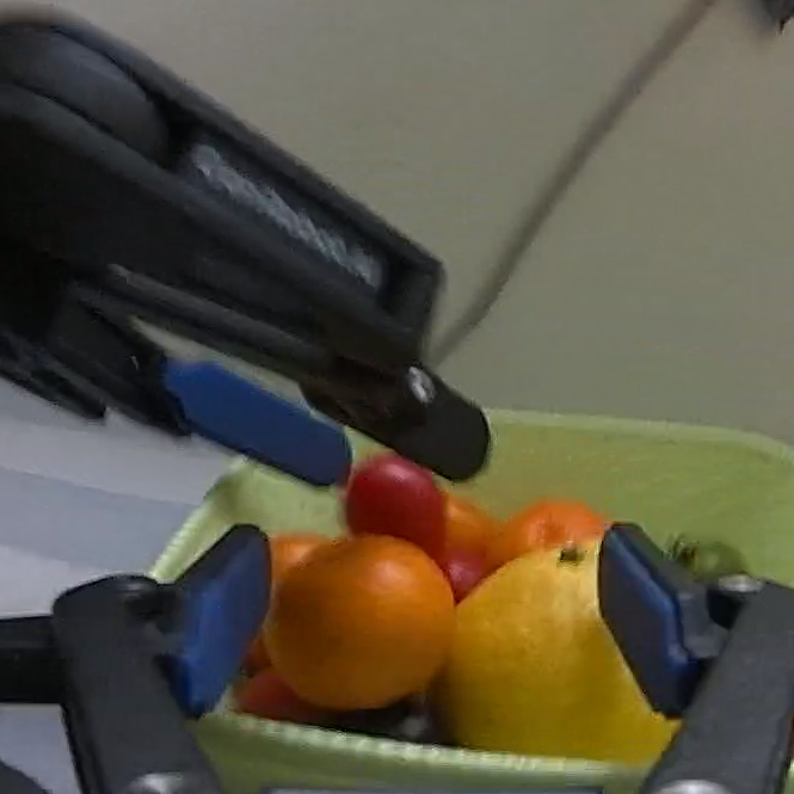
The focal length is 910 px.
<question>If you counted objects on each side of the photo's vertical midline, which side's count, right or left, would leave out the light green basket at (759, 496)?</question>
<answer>left</answer>
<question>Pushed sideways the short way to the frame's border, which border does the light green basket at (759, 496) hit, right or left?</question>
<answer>right</answer>
